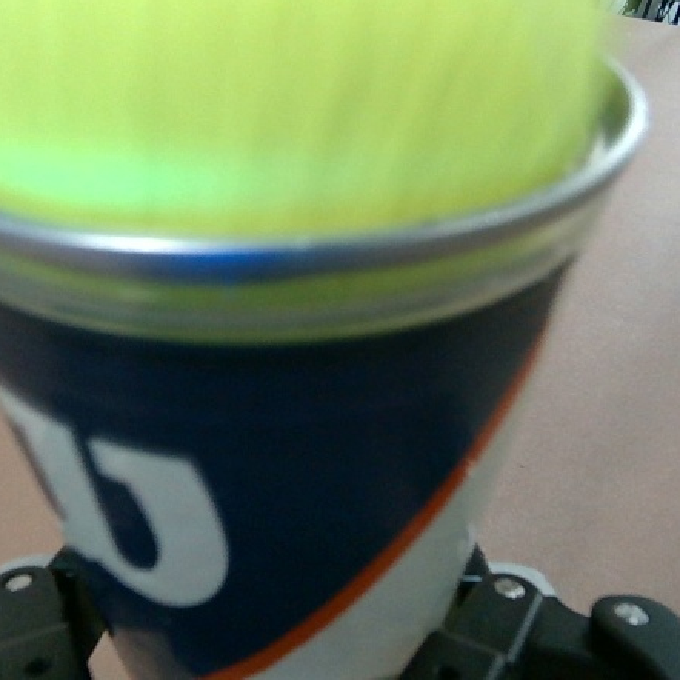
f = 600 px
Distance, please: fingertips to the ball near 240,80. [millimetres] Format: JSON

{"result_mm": 133}

